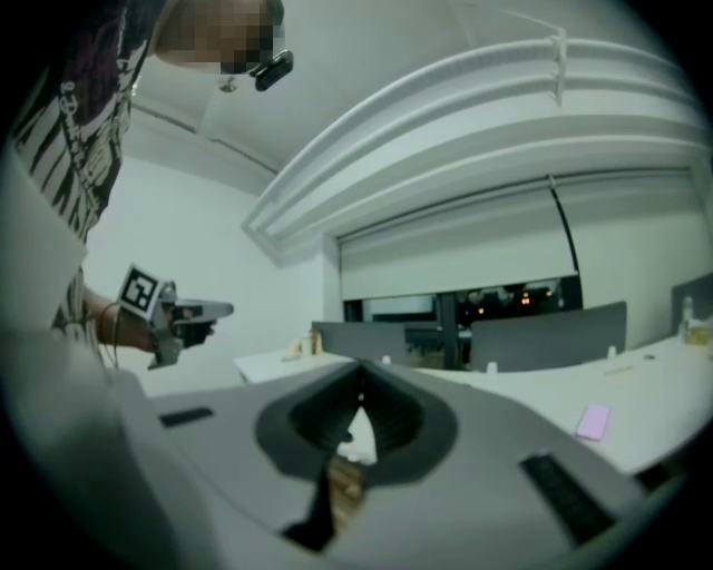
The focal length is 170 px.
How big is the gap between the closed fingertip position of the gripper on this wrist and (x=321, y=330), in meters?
1.231

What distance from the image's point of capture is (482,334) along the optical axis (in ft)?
2.062

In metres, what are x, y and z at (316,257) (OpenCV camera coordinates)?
(-0.399, -0.209, 1.503)

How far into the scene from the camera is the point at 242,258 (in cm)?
159.2

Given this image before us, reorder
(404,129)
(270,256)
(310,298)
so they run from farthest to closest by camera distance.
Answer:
1. (270,256)
2. (310,298)
3. (404,129)

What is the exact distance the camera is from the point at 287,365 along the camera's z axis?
95.4 centimetres

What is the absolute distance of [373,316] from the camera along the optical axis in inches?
57.76

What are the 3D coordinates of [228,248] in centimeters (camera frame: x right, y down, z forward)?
(-138.5, -33.3, 148.6)

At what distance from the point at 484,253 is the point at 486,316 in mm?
390

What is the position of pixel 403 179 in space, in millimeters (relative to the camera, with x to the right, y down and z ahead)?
(305, -709, 1057)

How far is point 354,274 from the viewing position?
4.839ft

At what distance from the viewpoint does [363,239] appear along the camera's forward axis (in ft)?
4.758

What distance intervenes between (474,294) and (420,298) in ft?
1.264

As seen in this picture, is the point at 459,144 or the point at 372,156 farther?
the point at 372,156

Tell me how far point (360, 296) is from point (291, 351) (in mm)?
729

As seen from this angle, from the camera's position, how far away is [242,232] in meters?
1.628

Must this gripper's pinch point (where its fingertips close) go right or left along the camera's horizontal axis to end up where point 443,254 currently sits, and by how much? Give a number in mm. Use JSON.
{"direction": "right", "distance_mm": 557}

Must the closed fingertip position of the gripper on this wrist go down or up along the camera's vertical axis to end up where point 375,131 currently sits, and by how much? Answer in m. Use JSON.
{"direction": "up", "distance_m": 0.885}

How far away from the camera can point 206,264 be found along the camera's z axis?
4.221 feet

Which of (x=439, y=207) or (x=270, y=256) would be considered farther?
(x=270, y=256)

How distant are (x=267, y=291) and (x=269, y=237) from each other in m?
0.665

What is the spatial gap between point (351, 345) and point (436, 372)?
551 millimetres

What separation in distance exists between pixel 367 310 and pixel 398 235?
71.7 centimetres

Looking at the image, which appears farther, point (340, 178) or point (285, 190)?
point (285, 190)

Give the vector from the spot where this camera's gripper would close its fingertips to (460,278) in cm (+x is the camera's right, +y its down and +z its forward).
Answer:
(63.2, -6.2, 84.8)

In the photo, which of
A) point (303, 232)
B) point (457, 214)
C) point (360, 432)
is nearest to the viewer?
point (360, 432)

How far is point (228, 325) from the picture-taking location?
4.494ft
